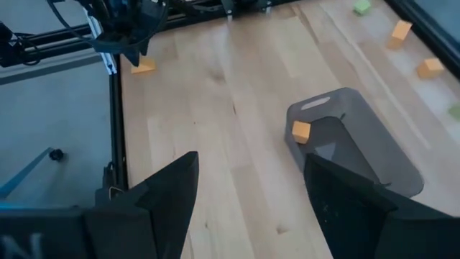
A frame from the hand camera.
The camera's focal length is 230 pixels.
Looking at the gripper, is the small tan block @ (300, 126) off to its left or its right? Confirmed: right.
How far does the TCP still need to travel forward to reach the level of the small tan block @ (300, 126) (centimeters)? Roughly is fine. About 31 cm.
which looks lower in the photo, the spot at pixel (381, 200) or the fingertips The spot at pixel (381, 200) is lower in the photo.
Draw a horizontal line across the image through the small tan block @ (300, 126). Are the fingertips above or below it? In the image, the fingertips are below the small tan block @ (300, 126).
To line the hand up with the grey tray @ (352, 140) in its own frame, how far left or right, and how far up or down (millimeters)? The alignment correction needed for the grey tray @ (352, 140) in the gripper's frame is 227 mm to the right and 121 mm down.
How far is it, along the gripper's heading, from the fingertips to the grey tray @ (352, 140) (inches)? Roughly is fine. Approximately 12 in.
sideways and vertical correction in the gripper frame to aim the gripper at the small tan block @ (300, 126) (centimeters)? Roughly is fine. In the gripper frame, pointing the fingers straight at the small tan block @ (300, 126) calls for a shift of 12 cm to the right and 9 cm down.
